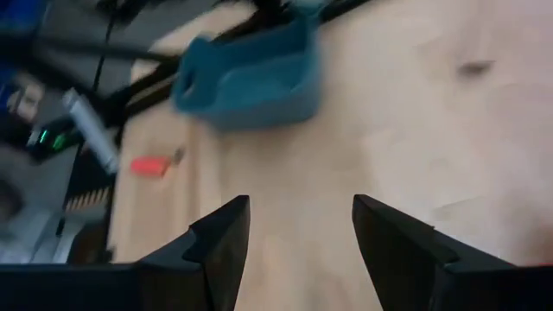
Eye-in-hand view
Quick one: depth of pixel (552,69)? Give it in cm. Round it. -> 27
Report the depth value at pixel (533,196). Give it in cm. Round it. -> 24
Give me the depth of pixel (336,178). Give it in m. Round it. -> 0.33
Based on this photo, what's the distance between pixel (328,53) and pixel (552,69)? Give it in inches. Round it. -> 10
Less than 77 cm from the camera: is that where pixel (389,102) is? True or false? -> true
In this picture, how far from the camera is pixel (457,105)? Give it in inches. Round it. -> 12
